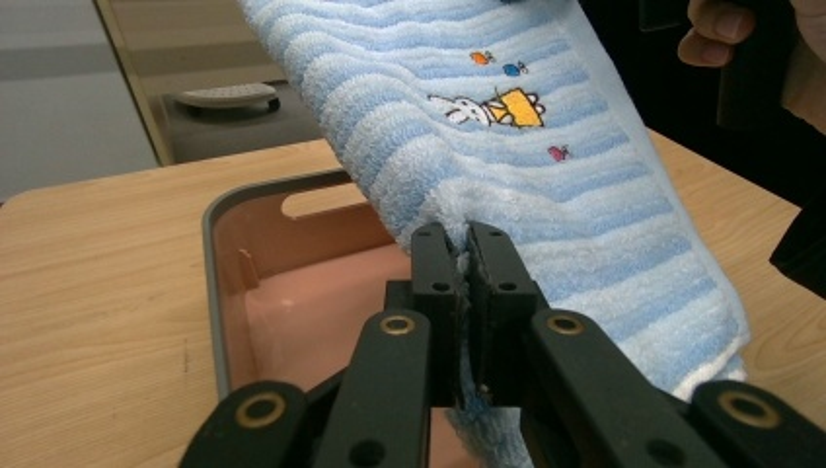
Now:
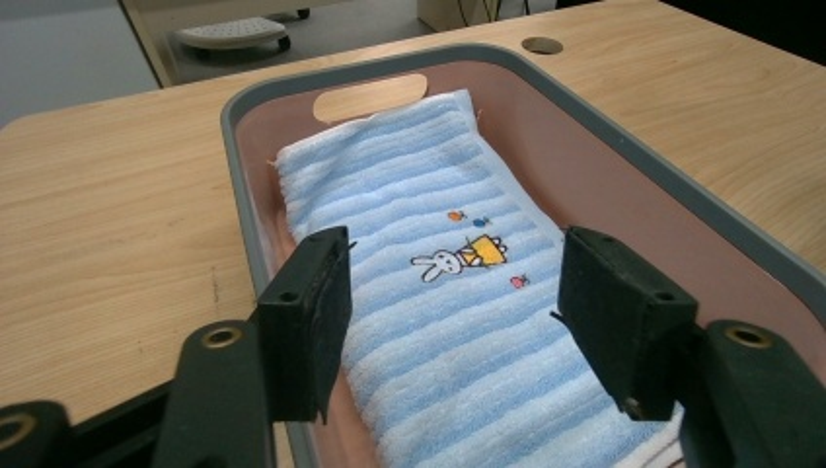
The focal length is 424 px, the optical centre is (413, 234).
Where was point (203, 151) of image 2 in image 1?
[186, 230]
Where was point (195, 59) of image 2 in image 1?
[187, 115]
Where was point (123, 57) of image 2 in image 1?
[119, 116]
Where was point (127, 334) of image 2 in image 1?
[104, 400]
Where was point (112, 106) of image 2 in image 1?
[107, 183]
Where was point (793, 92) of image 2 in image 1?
[698, 193]
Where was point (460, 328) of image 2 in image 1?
hidden
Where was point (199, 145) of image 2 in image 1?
[183, 224]
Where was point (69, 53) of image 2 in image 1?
[67, 111]
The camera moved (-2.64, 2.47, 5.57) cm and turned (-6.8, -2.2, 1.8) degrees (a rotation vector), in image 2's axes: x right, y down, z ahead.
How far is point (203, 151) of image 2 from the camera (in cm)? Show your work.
In image 1: (186, 230)
Lens distortion: small
Without the rotation = (186, 230) rotated by (6.8, 2.2, -1.8) degrees = (204, 187)
Shift in y = 187 − 151 = 36 px
Pixels from centre = 187 − 234 = -47 px
Depth = (focal length × move down − pixels from centre × move ahead) / shift = (424 × 2.47 − (-47) × 5.57) / 36 = (1047.28 − (-261.79)) / 36 = 1309.07 / 36 = 36.4 cm
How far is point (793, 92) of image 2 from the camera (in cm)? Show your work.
In image 1: (698, 193)
Lens distortion: small
Without the rotation = (698, 193) rotated by (6.8, 2.2, -1.8) degrees = (726, 130)
Shift in x = 726 − 793 = -67 px
Pixels from centre = 726 − 413 = 313 px
Depth = (focal length × move right − pixels from centre × move ahead) / shift = (424 × (-2.64) − 313 × 5.57) / (-67) = (-1119.36 − 1743.41) / (-67) = -2862.77 / (-67) = 42.7 cm
